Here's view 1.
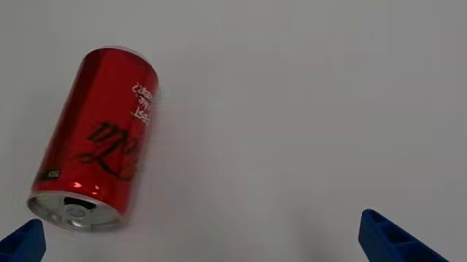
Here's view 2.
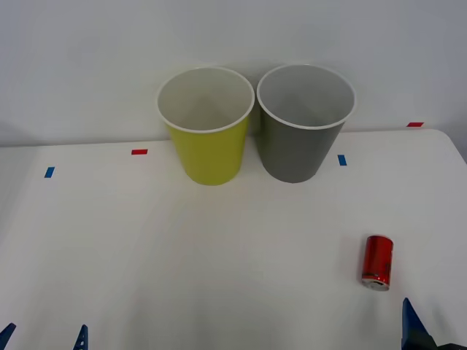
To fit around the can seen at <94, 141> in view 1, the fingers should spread 5 cm.
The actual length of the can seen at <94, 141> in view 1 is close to 11 cm.
